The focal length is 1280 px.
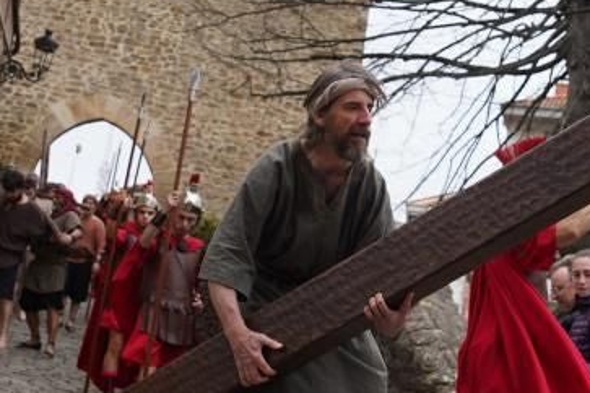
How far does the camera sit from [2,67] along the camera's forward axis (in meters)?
24.5

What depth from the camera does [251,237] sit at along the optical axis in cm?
413

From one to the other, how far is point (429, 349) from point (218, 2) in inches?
723

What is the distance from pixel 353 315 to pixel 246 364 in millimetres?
378

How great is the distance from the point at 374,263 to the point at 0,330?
11.3 metres

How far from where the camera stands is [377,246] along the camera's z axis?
3.54 m

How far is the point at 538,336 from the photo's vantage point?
17.8ft

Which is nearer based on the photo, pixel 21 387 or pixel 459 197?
pixel 459 197

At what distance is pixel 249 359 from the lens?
12.2 feet

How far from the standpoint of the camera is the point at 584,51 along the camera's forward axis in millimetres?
11627

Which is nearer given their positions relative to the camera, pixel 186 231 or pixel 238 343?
pixel 238 343

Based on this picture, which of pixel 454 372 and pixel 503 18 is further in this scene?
pixel 503 18

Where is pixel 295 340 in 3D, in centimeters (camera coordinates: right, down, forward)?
(0, 41, 367)

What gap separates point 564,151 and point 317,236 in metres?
1.13

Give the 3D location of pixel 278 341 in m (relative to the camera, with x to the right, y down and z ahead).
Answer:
(-0.05, 0.42, 3.69)

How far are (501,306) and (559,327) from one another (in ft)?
0.93

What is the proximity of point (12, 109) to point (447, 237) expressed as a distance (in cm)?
2490

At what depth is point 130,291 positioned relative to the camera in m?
10.8

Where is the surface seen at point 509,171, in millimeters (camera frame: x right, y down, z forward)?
(563, -67, 3339)

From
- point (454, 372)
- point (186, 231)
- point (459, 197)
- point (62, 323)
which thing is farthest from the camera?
point (62, 323)

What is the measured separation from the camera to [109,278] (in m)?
11.1

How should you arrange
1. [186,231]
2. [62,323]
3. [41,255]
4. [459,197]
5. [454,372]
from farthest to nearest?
[62,323]
[41,255]
[186,231]
[454,372]
[459,197]

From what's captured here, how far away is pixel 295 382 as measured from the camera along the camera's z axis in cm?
409
